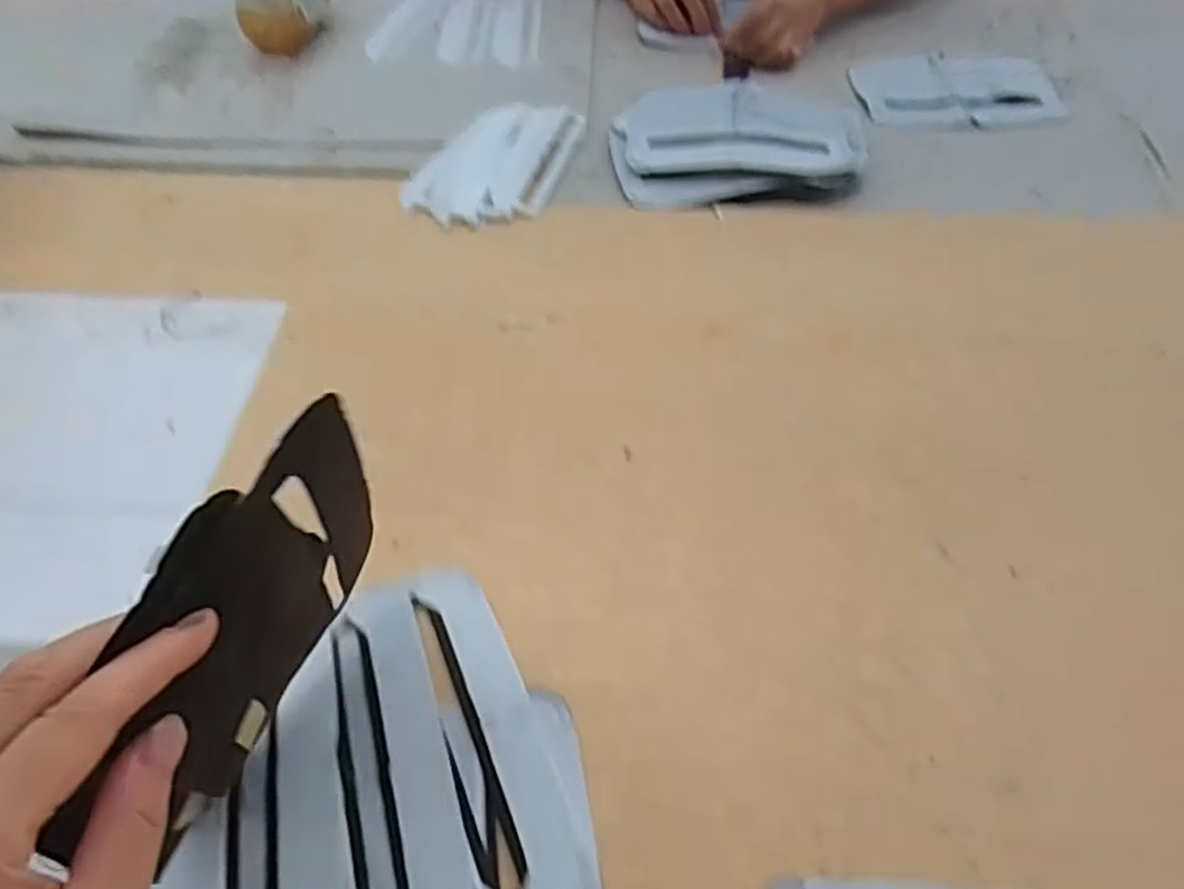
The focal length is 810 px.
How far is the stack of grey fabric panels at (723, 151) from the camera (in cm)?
74.2
